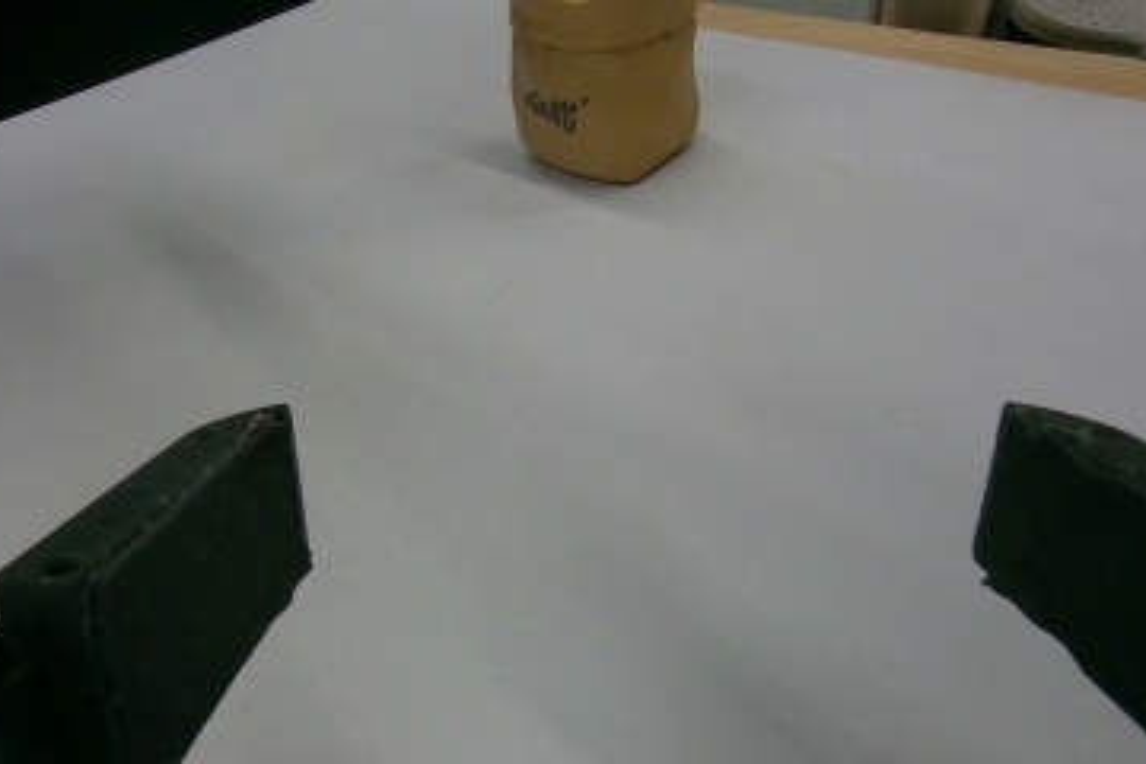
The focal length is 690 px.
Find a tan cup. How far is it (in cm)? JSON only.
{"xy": [603, 52], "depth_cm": 26.3}
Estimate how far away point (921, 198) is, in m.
0.265
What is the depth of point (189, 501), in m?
0.067
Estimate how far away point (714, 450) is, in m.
0.193
